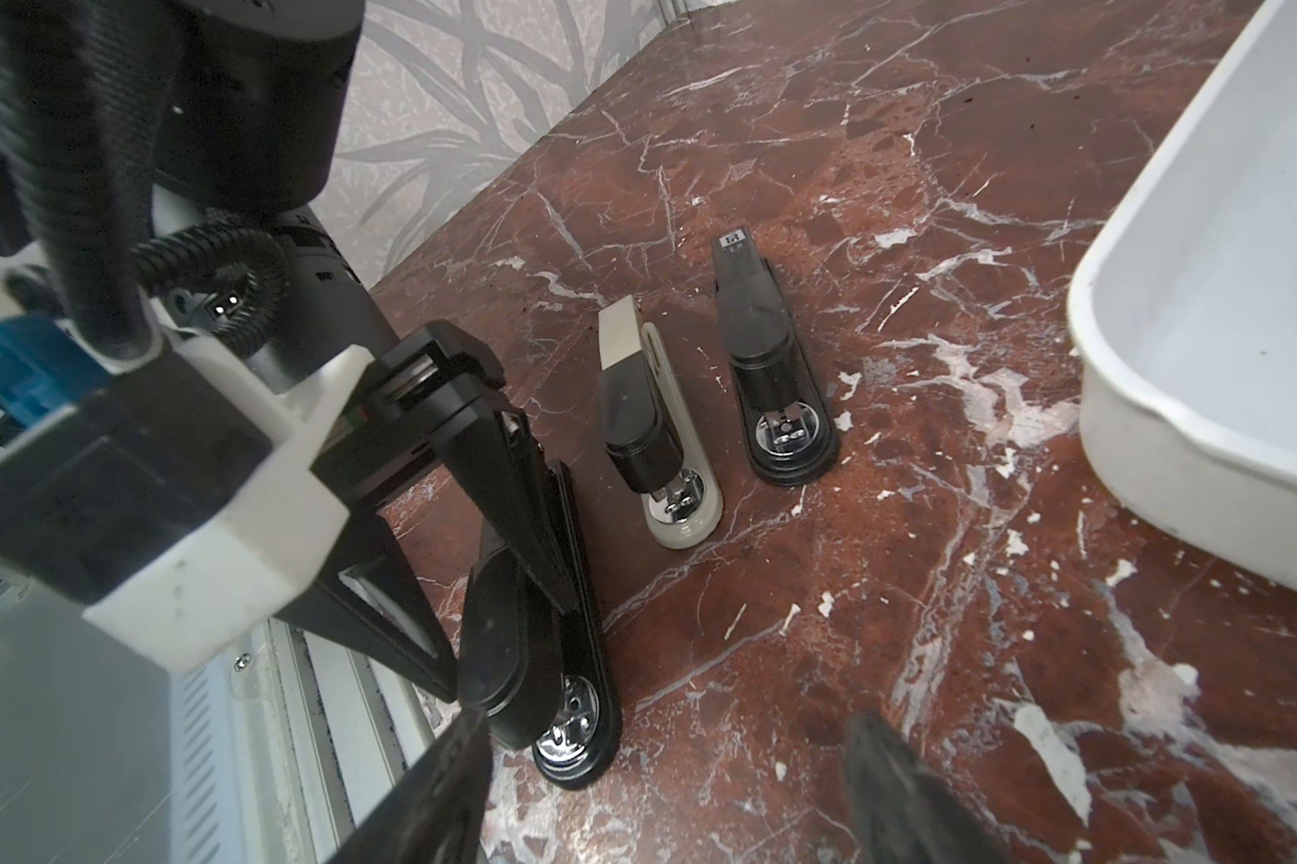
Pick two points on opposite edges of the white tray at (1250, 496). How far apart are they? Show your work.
Physical span ≈ 17.9 cm
Edges: (1248, 24), (1248, 568)
Span in pixels = 568 - 24 = 544 px
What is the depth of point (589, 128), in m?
0.634
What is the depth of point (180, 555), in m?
0.090
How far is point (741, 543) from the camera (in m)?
0.229
